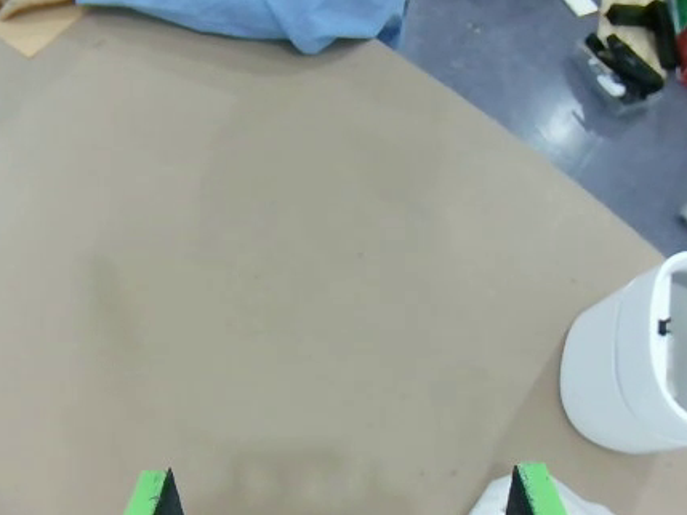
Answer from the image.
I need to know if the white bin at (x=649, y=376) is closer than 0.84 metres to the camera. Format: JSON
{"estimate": true}
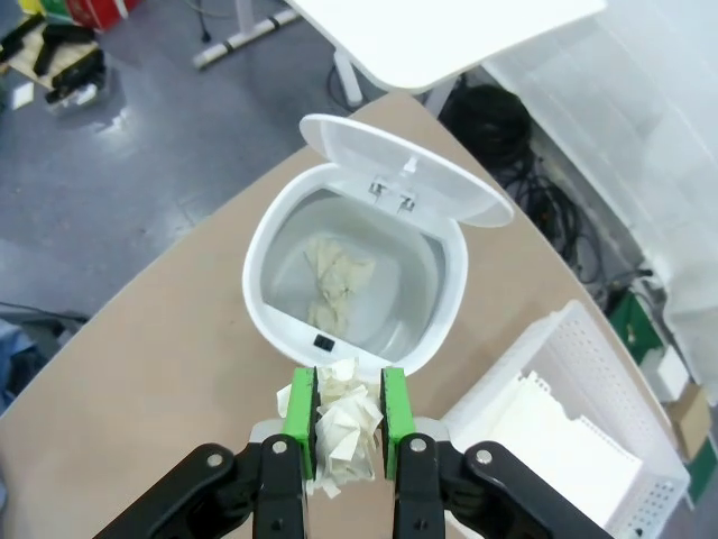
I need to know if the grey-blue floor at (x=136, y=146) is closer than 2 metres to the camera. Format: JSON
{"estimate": true}
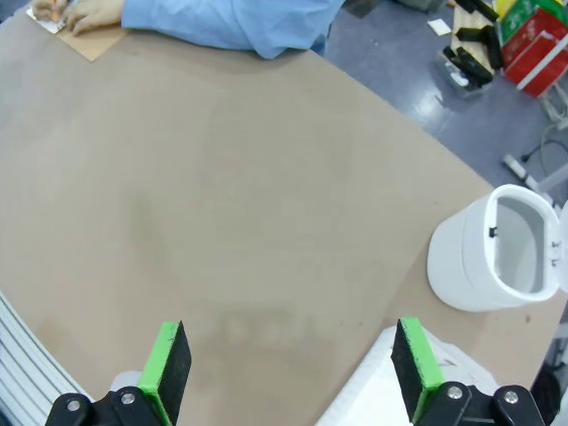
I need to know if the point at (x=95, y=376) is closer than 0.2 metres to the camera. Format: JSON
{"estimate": false}
